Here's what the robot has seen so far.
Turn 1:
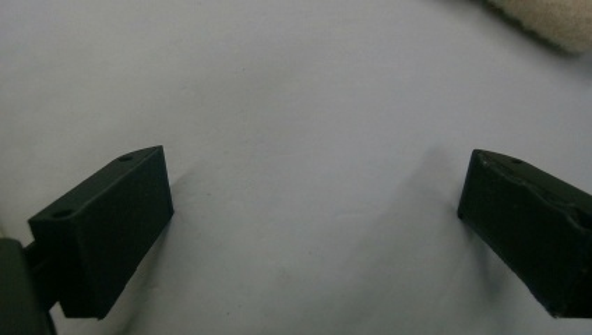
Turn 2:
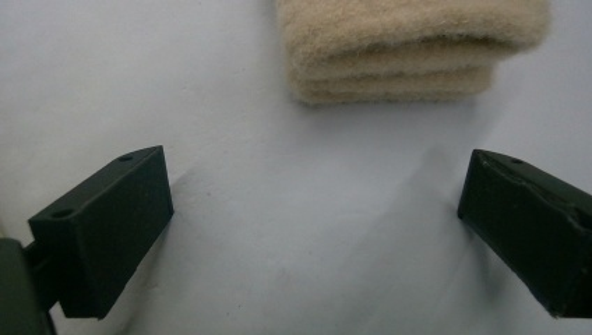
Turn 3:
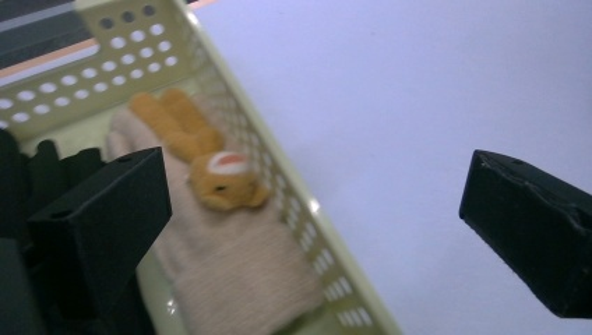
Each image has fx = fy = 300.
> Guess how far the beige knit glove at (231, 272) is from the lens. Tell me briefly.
Around 162 mm.
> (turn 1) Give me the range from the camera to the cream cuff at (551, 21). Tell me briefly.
Its depth is about 123 mm.
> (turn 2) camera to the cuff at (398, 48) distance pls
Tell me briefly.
The depth is 88 mm.
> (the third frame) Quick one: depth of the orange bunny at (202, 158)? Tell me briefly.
180 mm.
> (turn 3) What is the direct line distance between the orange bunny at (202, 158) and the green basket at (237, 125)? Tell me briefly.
Estimated: 31 mm.
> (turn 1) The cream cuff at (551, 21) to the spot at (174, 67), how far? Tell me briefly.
Around 155 mm.
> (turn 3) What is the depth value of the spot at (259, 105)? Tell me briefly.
Depth: 267 mm.
